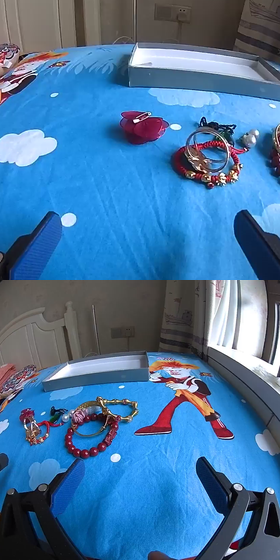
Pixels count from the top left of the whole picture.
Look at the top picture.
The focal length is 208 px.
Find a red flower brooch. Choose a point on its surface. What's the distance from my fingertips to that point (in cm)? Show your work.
Where the fingertips would meet: at (147, 209), depth: about 13.1 cm
Red flower brooch: at (144, 129), depth: about 19.5 cm
Forward = object depth - fingertip depth = 19.5 - 13.1 = 6.4 cm
Right of the fingertips: about -0.3 cm
Down from the fingertips: about -5.9 cm
Total distance = sqrt(forward^2 + right^2 + down^2) = sqrt(6.4^2 + (-0.3)^2 + (-5.9)^2) = 8.7 cm
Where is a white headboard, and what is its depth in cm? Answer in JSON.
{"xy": [13, 7], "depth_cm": 69.2}
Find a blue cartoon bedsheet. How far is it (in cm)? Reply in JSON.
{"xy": [98, 189], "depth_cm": 16.6}
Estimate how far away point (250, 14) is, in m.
0.593
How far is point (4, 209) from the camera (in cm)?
14.5
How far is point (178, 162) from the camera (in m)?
0.186
